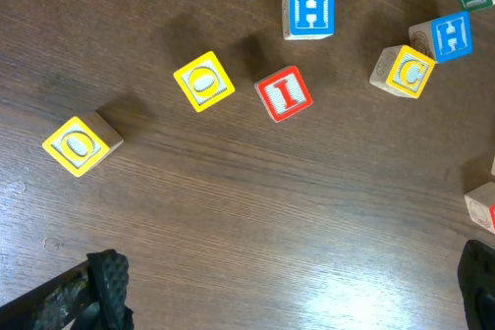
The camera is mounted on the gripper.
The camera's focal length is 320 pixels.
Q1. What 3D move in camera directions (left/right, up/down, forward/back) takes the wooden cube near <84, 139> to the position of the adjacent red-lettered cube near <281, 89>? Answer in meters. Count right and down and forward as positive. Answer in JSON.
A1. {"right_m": 0.129, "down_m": -0.035, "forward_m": 0.011}

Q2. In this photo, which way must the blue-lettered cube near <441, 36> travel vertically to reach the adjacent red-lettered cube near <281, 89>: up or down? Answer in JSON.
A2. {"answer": "down"}

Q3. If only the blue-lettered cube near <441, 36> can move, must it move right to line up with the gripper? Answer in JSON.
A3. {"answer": false}

